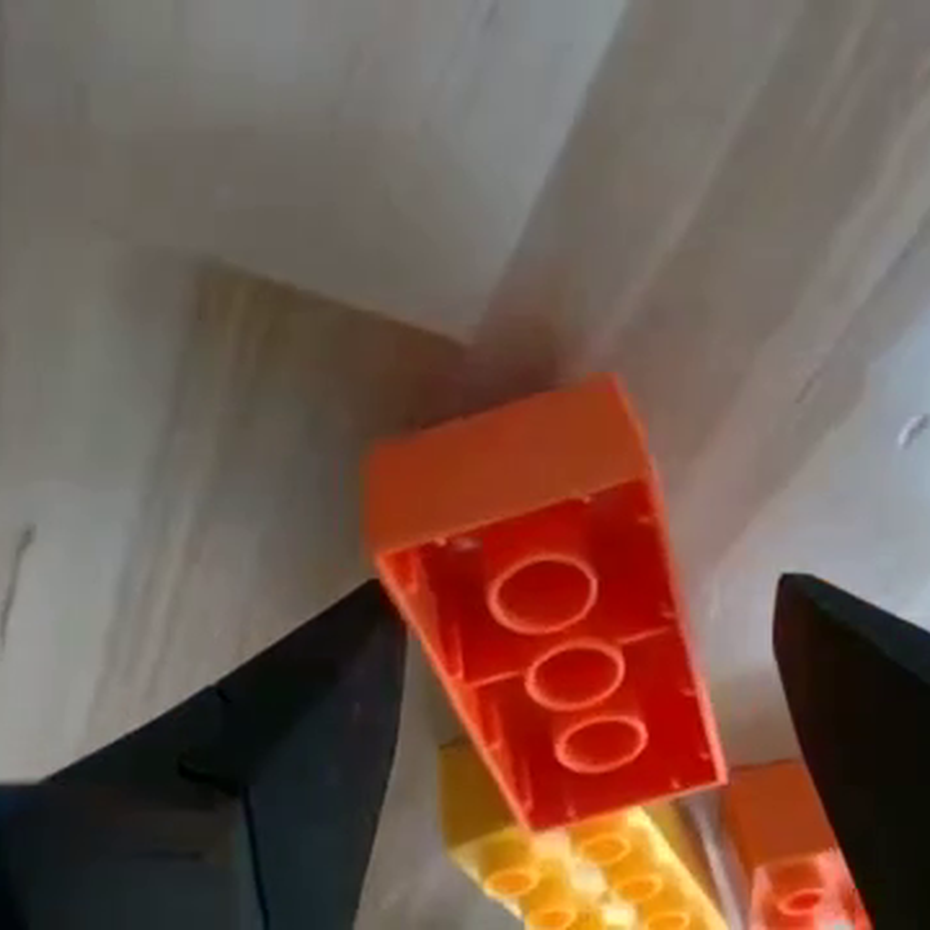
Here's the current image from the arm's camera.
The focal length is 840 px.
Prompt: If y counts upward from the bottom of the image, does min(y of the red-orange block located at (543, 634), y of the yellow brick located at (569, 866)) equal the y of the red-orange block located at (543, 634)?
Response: No.

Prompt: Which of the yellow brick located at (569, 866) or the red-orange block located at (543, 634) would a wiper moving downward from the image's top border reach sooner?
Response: The red-orange block.

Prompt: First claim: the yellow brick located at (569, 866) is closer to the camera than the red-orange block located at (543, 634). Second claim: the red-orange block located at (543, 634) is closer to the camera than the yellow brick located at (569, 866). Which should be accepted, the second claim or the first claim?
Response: The second claim.

